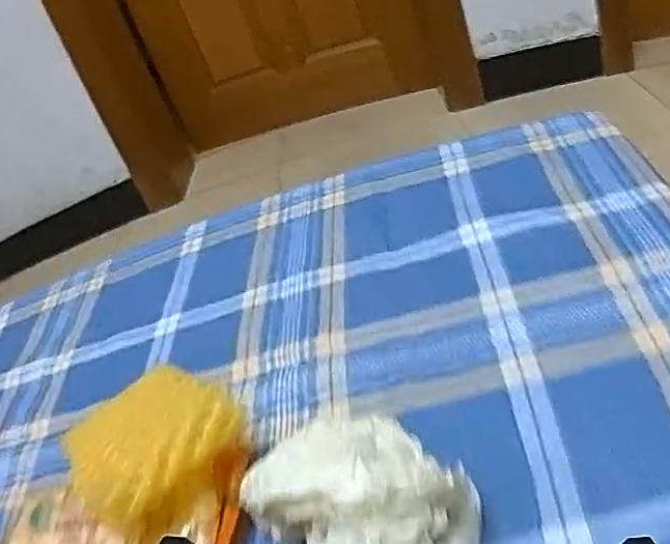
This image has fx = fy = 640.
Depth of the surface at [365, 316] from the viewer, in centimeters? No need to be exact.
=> approx. 26 centimeters
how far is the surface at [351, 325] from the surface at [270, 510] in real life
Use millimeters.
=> approx. 109 millimeters
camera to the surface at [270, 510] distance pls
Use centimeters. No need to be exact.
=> approx. 16 centimeters
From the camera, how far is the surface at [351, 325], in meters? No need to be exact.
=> approx. 0.26 meters
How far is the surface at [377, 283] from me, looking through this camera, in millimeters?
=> approx. 273 millimeters
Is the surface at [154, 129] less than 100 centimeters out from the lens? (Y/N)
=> N
